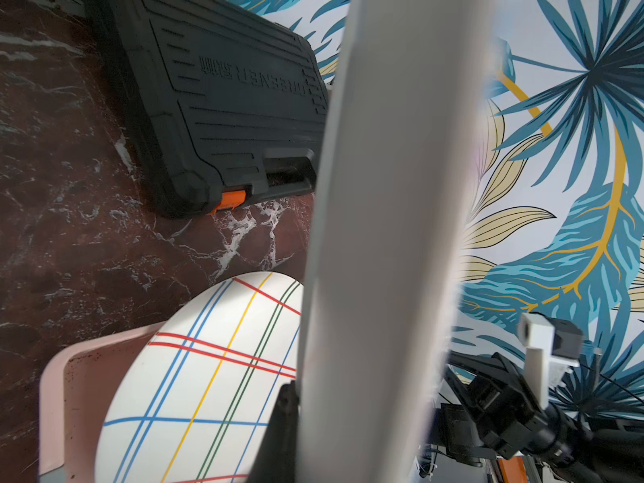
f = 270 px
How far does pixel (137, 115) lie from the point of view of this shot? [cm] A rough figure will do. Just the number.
27
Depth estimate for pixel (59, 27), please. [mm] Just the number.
276
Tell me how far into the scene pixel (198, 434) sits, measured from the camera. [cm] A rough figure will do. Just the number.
25
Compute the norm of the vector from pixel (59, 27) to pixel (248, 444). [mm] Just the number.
486
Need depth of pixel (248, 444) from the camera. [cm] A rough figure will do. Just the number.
31
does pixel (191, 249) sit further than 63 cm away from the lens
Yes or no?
No.
